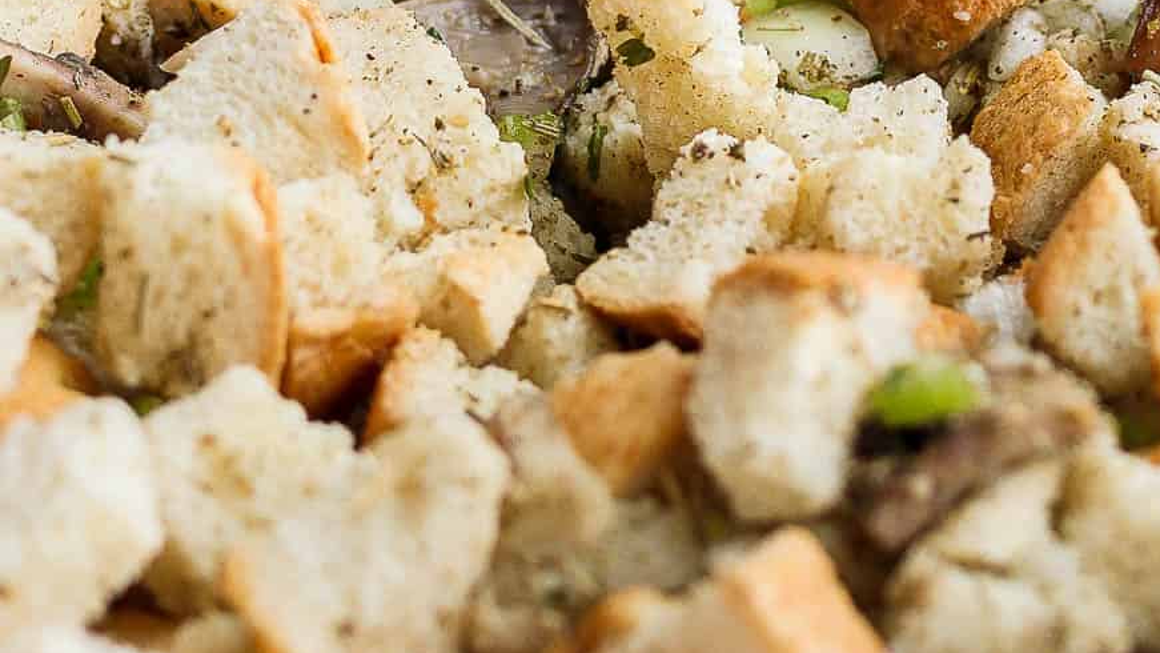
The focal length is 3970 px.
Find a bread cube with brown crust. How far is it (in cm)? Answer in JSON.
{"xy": [739, 620], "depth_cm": 34.9}
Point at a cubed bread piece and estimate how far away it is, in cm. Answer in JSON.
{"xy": [374, 556], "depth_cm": 36.7}
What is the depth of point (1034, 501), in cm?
37.0
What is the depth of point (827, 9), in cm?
46.8
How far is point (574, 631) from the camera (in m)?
0.371
